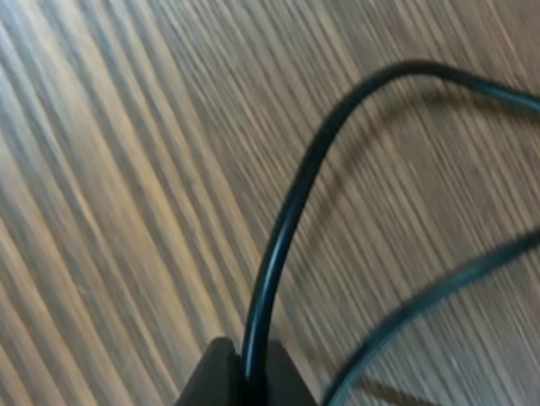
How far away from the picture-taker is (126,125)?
0.427 ft

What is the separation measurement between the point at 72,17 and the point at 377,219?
87mm

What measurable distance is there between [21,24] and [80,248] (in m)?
0.055

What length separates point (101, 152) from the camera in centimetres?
13.1

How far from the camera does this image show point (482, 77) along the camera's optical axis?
0.128m

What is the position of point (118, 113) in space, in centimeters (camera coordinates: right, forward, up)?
(-3.6, 13.0, 2.1)

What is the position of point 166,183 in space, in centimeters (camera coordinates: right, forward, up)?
(-2.5, 13.3, 0.5)

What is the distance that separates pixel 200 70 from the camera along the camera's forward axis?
0.128 metres

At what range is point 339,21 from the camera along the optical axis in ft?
0.414

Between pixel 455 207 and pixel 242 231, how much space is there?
0.168 feet

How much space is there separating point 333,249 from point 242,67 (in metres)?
0.049

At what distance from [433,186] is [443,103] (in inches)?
0.78

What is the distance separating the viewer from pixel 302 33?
0.416 ft

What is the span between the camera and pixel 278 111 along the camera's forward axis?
0.426 feet

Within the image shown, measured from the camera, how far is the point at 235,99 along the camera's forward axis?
0.129 metres

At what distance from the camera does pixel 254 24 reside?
4.97 inches

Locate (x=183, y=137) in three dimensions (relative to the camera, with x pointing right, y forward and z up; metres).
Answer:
(-0.021, 0.131, 0.016)

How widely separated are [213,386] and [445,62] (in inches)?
3.62
